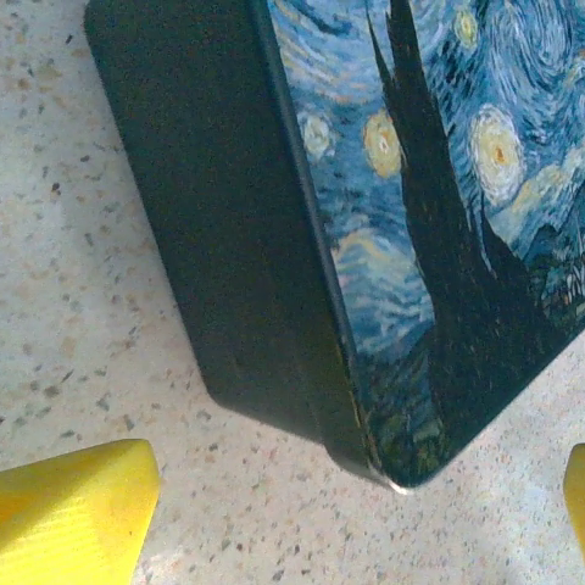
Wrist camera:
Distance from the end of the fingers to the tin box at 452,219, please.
5.5 centimetres
